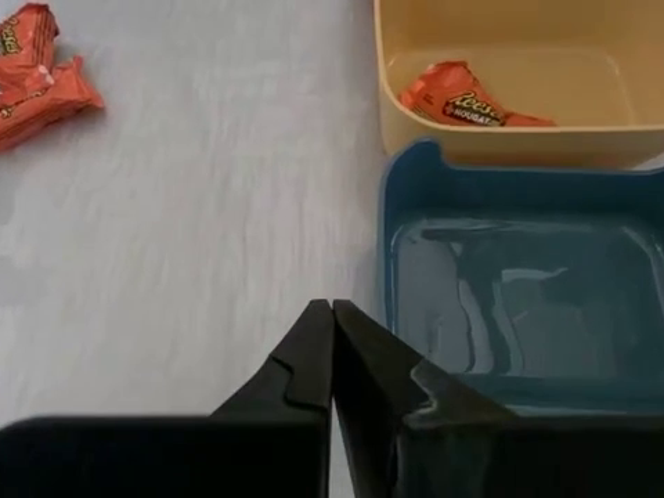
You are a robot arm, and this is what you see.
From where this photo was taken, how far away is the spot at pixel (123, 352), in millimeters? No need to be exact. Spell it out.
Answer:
two hundred nine millimetres
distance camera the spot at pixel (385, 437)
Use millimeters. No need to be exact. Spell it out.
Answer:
seventy millimetres
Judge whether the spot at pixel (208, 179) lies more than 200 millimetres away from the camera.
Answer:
yes
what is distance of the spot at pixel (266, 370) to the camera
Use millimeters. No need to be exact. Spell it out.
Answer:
seventy millimetres
